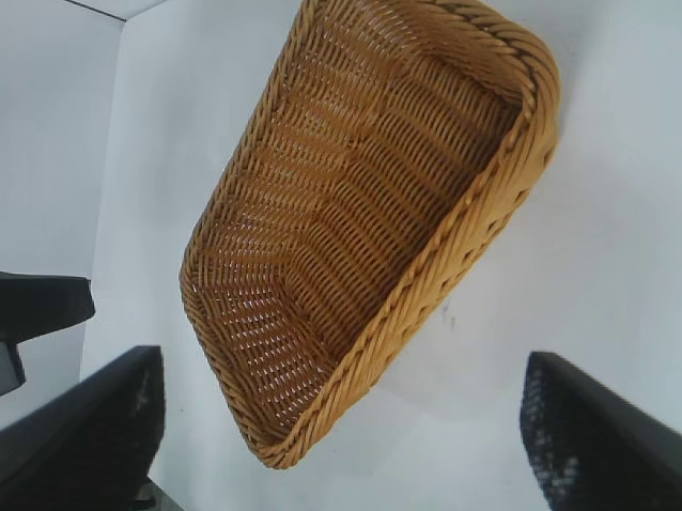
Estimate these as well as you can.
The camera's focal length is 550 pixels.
For the log: distance between the surface at (18, 247) and the surface at (617, 239)? Answer in metres. Estimated: 0.711 m.
For the log: distance between the surface at (504, 182) and the surface at (121, 202)? Answer in metres. Estimated: 0.575 m.
For the log: distance between the surface at (512, 421) and the surface at (568, 157)? Answer in metres. Estimated: 0.148 m.
Which sits closer to the camera, the surface at (617, 239) or the surface at (18, 247), in this frame? That would be the surface at (617, 239).
Guess how far the surface at (512, 421) is from the lens. Answer in metres. That's 0.306 m.
What's the camera's distance to the surface at (536, 365)? Answer in metres. The depth is 0.114 m.
the surface at (504, 182) or the surface at (568, 157) nearer to camera Looks like the surface at (504, 182).
Is the surface at (121, 202) at less than 0.39 m from the camera? no
